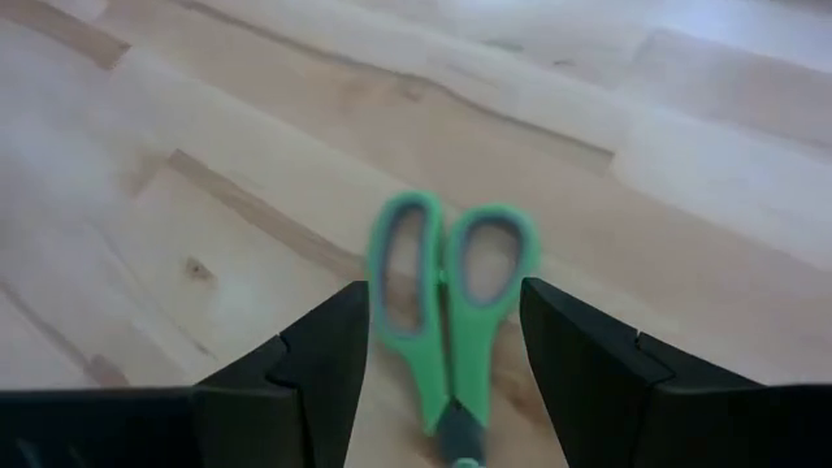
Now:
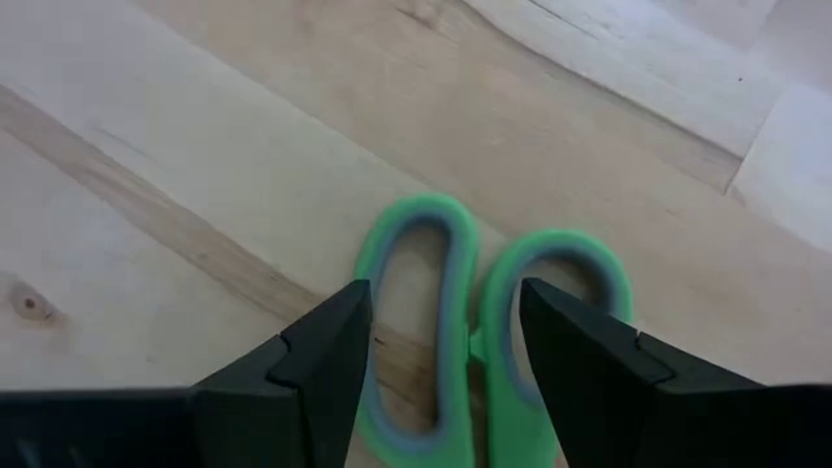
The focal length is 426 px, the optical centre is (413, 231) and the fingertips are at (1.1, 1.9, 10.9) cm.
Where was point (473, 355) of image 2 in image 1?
[441, 281]
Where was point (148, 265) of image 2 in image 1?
[258, 245]
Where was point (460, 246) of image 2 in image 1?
[430, 217]
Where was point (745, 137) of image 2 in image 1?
[615, 141]
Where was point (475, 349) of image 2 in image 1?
[442, 278]
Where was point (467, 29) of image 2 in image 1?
[441, 99]
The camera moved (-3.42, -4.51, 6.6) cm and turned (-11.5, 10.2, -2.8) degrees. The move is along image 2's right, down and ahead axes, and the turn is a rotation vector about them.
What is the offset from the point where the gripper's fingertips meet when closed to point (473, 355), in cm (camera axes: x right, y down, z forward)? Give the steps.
In image 1: (441, 281)
Lens distortion: small
With the camera's turn undone = (441, 281) rotated by (11.5, -10.2, 2.8) degrees = (364, 194)
Shift in y = 194 − 355 = -161 px
Pixels from centre = 194 − 231 = -37 px
Depth = (focal length × move down − pixels from centre × move ahead) ÷ shift = (426 × (-4.51) − (-37) × 6.6) ÷ (-161) = (-1921.26 − (-244.2)) ÷ (-161) = -1677.06 ÷ (-161) = 10.4 cm
Right of the camera = (x − centre x) × depth ÷ focal length = (473 − 413) × 10.4 ÷ 426 = 1.5 cm
Down from the camera = (y − centre y) × depth ÷ focal length = (355 − 231) × 10.4 ÷ 426 = 3.0 cm
Offset = (right, down, depth) − fingertips = (1.5, 3.0, 10.4) − (1.1, 1.9, 10.9) = (0.4, 1.1, -0.5) cm
Between the fingers? yes
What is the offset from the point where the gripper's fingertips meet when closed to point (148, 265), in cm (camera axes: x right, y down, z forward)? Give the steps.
In image 1: (258, 245)
Lens distortion: small
With the camera's turn undone = (258, 245) rotated by (11.5, -10.2, 2.8) degrees = (163, 146)
Shift in y = 146 − 265 = -119 px
Pixels from centre = 146 − 231 = -85 px
Depth = (focal length × move down − pixels from centre × move ahead) ÷ shift = (426 × (-4.51) − (-85) × 6.6) ÷ (-119) = (-1921.26 − (-561)) ÷ (-119) = -1360.26 ÷ (-119) = 11.4 cm
Right of the camera = (x − centre x) × depth ÷ focal length = (148 − 413) × 11.4 ÷ 426 = -7.1 cm
Down from the camera = (y − centre y) × depth ÷ focal length = (265 − 231) × 11.4 ÷ 426 = 0.9 cm
Offset = (right, down, depth) − fingertips = (-7.1, 0.9, 11.4) − (1.1, 1.9, 10.9) = (-8.2, -1.0, 0.5) cm
Between the fingers? no
